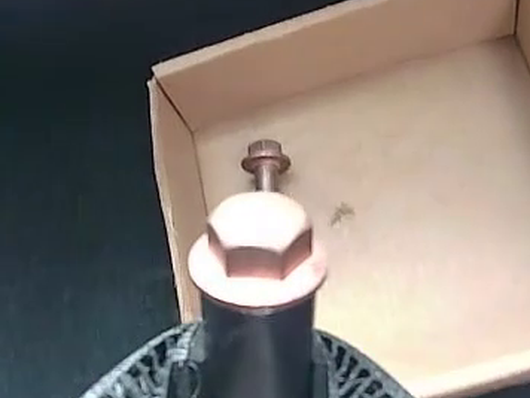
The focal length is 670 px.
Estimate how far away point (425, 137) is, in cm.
28.1
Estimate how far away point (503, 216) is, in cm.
26.2
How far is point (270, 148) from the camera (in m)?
0.281
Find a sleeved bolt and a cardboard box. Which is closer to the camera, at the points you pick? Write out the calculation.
Sleeved bolt: at (258, 257), depth ≈ 10.7 cm
Cardboard box: at (459, 196), depth ≈ 26.9 cm
Depths: 10.7 < 26.9
Closer: sleeved bolt
